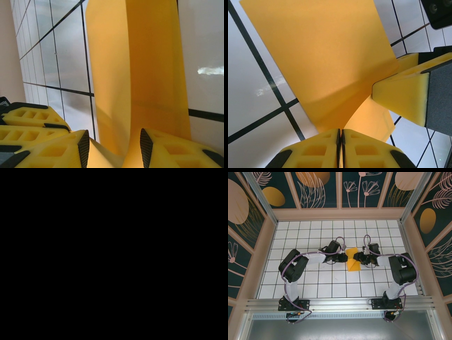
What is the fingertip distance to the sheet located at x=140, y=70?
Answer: 1.9 inches
